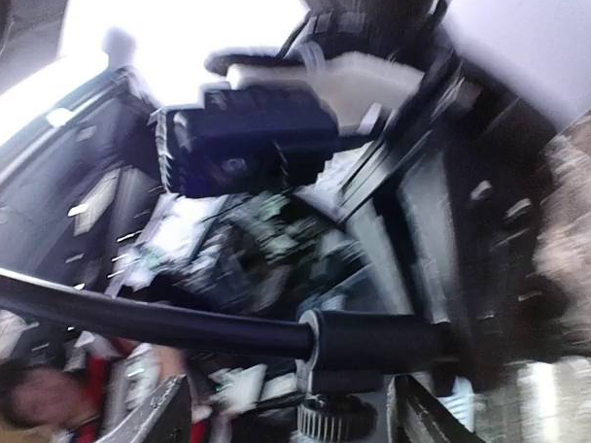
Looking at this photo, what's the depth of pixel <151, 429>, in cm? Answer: Maybe 6.5cm.
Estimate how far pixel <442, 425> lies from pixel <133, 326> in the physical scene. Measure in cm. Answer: Roughly 7.8cm.
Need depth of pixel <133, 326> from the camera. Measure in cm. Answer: It's 7.2cm away.
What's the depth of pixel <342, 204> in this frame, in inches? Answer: Roughly 5.9in.
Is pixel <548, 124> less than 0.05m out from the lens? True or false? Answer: False.
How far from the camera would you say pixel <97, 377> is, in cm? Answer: 84.2cm from the camera.
